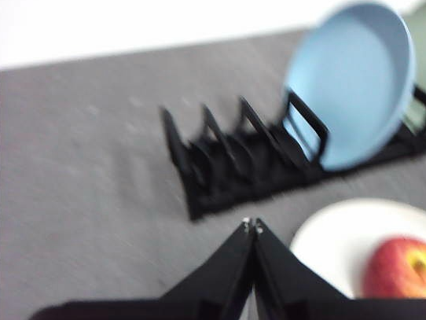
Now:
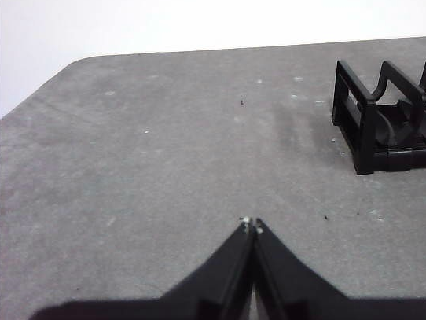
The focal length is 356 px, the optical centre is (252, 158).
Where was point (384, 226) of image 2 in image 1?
hidden
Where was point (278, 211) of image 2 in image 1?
[118, 285]
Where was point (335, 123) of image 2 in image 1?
[171, 162]
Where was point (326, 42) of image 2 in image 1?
[164, 46]
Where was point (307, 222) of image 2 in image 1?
[145, 291]
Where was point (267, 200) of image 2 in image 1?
[107, 273]
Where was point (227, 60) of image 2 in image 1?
[55, 80]
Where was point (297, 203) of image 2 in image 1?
[136, 270]
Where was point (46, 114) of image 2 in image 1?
out of view
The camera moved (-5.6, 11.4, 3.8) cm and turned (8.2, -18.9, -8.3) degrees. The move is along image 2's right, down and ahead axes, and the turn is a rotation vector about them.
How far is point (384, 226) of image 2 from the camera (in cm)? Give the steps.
Same point in image 1: hidden, so can't triangulate
Depth ≈ 29.4 cm
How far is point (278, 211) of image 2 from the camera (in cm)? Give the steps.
Same point in image 1: (118, 285)
Lens distortion: small
Without the rotation = (118, 285) rotated by (-8.2, 18.9, 8.3) degrees = (217, 321)
Shift in y = 321 - 211 = 110 px
Pixels from centre = 321 - 158 = 163 px
Depth = (focal length * move down - pixels from centre * move ahead) / shift = (356 * 11.4 - 163 * 3.8) / 110 = (4058.4 - 619.4) / 110 = 3439 / 110 = 31.3 cm
